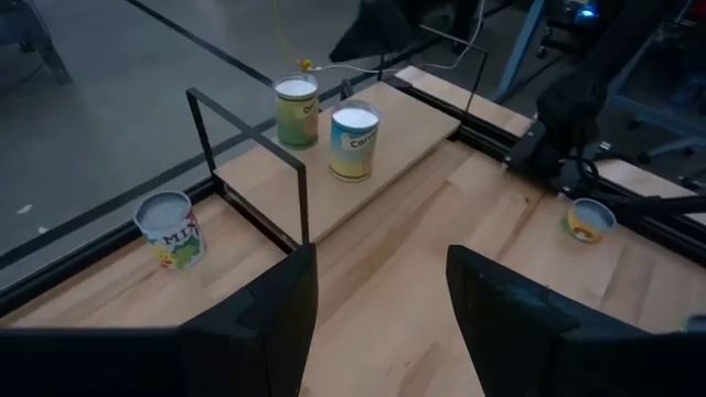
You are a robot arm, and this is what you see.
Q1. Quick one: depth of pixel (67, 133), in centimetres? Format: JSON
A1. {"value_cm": 192}

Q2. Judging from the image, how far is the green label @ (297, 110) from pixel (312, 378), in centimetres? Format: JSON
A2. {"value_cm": 36}

